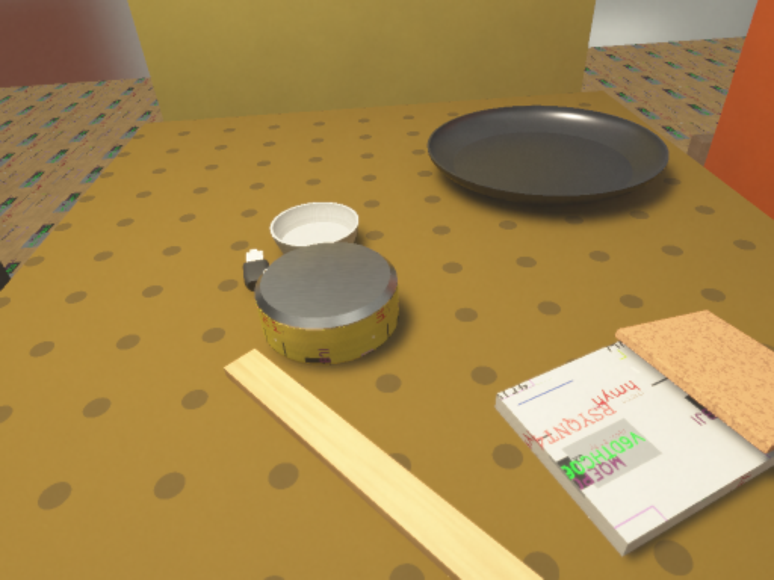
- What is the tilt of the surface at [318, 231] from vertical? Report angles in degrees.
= 90
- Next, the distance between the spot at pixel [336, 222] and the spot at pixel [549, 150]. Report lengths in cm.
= 23.3
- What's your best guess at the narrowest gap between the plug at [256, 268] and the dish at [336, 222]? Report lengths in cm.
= 1.1
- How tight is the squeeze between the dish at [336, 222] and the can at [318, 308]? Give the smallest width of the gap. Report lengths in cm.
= 1.8
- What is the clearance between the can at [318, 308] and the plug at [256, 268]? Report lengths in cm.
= 1.6
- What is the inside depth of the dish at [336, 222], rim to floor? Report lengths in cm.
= 1.5
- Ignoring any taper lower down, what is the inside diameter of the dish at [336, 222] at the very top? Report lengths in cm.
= 6.3
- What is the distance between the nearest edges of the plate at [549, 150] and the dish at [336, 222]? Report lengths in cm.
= 9.1
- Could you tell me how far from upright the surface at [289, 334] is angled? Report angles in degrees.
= 0
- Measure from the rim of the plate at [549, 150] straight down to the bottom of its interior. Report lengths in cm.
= 2.0
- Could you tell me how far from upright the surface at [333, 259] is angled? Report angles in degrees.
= 90
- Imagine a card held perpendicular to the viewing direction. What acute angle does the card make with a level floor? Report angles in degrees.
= 53
